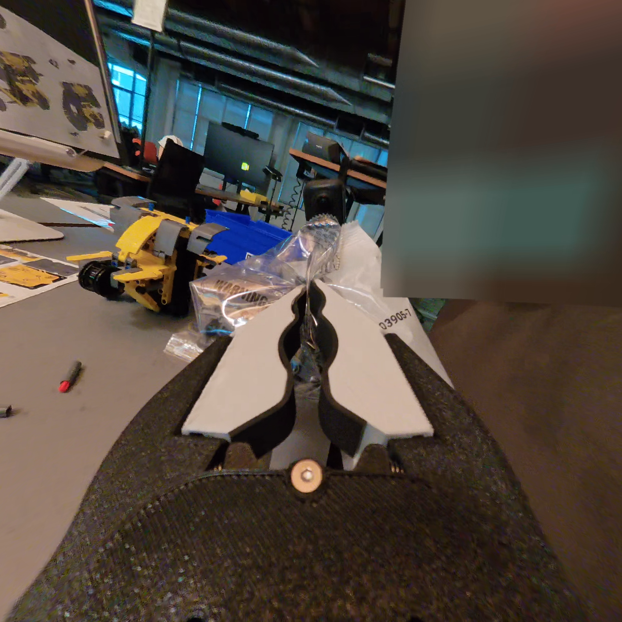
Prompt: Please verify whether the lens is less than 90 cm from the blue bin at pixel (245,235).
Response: Yes

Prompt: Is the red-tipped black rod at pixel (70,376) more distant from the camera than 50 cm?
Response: No

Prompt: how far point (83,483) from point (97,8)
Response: Estimated: 821.3 cm.

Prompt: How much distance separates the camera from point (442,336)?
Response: It's about 27.5 cm away.

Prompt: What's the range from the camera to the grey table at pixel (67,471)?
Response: About 15.6 cm.

